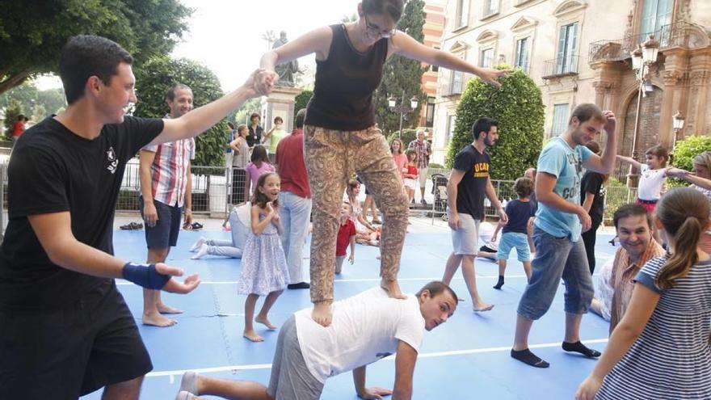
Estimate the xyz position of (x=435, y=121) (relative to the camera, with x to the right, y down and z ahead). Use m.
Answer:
(5.36, -5.22, 35.25)

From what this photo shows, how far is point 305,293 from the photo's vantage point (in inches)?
246

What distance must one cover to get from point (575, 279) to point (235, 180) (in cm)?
838

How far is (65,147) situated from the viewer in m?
2.02

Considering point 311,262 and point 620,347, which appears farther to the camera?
point 311,262

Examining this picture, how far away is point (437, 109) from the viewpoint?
35031 millimetres

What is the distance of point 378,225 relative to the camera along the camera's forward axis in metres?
12.3

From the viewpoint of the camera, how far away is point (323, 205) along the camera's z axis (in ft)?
10.3

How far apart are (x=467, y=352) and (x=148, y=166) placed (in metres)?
3.22

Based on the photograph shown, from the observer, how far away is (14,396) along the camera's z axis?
1.95 metres

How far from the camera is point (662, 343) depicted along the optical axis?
2.38 meters

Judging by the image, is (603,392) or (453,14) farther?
(453,14)

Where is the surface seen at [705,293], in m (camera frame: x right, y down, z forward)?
(1.54, 0.41, 2.33)

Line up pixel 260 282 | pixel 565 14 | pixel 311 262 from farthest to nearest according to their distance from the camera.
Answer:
pixel 565 14
pixel 260 282
pixel 311 262

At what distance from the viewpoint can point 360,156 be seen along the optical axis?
318cm

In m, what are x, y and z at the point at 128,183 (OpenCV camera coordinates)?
(-4.92, -0.37, 11.48)

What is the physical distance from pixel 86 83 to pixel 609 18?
25344mm

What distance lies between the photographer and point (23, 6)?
11.4 meters

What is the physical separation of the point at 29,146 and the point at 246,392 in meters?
1.78

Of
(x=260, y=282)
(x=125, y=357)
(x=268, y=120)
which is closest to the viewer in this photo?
(x=125, y=357)

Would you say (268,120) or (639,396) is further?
(268,120)

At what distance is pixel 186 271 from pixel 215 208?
520 centimetres

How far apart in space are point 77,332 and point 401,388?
157cm
